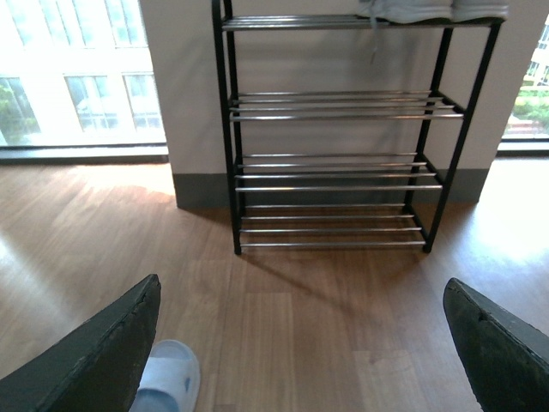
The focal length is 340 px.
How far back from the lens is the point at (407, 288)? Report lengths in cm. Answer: 77.2 centimetres.
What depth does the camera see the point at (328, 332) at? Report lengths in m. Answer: 0.676 metres.
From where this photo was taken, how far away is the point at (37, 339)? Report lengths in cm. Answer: 66.1 centimetres.
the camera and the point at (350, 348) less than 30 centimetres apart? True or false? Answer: False.
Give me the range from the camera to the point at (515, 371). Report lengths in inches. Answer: 2.9 inches.
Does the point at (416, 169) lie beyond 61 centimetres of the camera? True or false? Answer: True.
